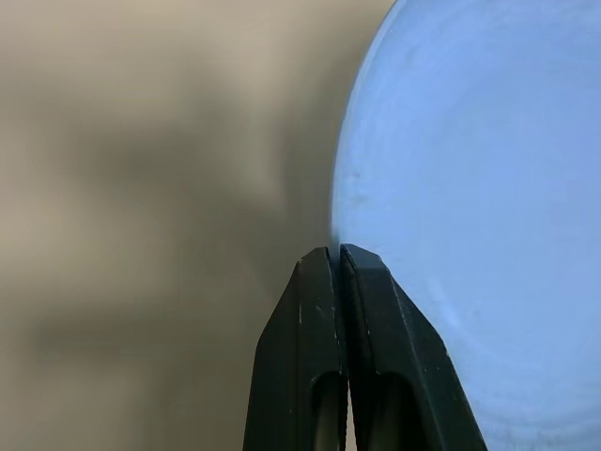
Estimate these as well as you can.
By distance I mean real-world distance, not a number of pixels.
So how far is the spot at pixel (378, 265) from the spot at pixel (527, 349)?
~8.9cm.
I need to know if the blue plate near (469, 215) is closer than 30cm to the camera. Yes or no?
Yes.
Tell me how far into the scene the spot at pixel (155, 290) sits, measured from the camera.
~10.3cm.
Is it the case that the spot at pixel (527, 349) is closer to the camera than the spot at pixel (378, 265)? Yes or no?
No.
Report the depth value at the spot at pixel (500, 240).
~12.5cm.
Is the spot at pixel (457, 69) more distant from the camera than 20cm? Yes or no?
No.
What distance is the spot at pixel (369, 392) from the camera at?
~6.3cm.
please estimate depth for the spot at pixel (586, 82)
~14.2cm.
